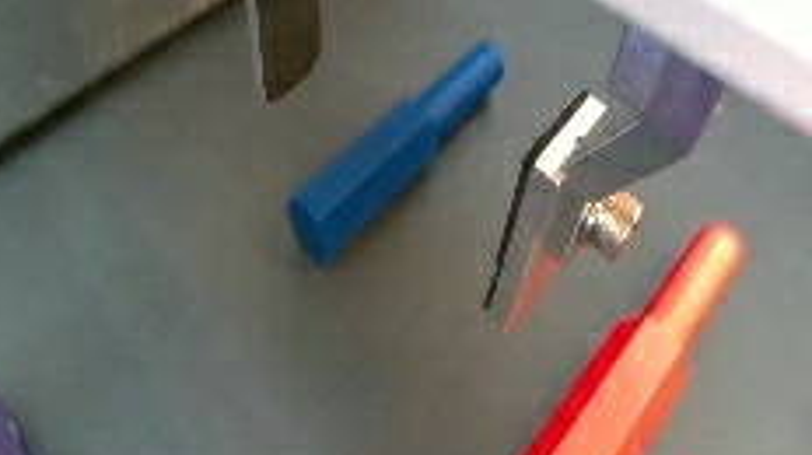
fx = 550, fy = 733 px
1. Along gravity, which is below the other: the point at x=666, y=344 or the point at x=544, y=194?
The one that's lower is the point at x=666, y=344.
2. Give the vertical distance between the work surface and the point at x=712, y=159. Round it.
Measured up from the work surface, the point at x=712, y=159 is at 0.00 metres.
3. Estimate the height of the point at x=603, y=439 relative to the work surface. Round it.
Measured up from the work surface, the point at x=603, y=439 is at 0.02 metres.
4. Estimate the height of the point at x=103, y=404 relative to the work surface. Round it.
The point at x=103, y=404 is 0.00 metres above the work surface.
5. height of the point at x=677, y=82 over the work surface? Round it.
The point at x=677, y=82 is 0.10 metres above the work surface.
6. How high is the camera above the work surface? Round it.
The camera is 0.16 metres above the work surface.
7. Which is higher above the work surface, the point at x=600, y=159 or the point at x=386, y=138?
Of the point at x=600, y=159 and the point at x=386, y=138, the point at x=600, y=159 is higher.
